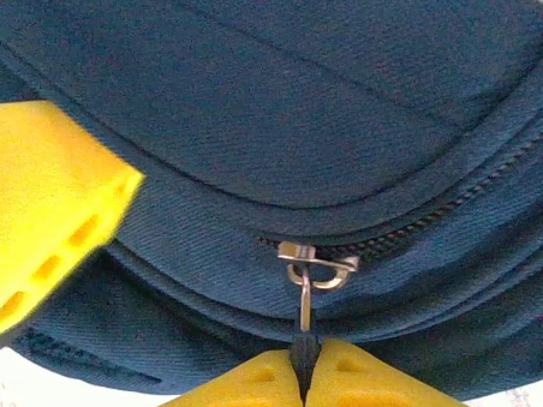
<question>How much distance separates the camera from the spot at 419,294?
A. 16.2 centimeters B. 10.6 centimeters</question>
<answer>B. 10.6 centimeters</answer>
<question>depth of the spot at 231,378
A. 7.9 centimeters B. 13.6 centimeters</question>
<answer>A. 7.9 centimeters</answer>
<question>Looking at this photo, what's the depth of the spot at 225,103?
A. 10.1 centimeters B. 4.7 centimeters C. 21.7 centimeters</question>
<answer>A. 10.1 centimeters</answer>
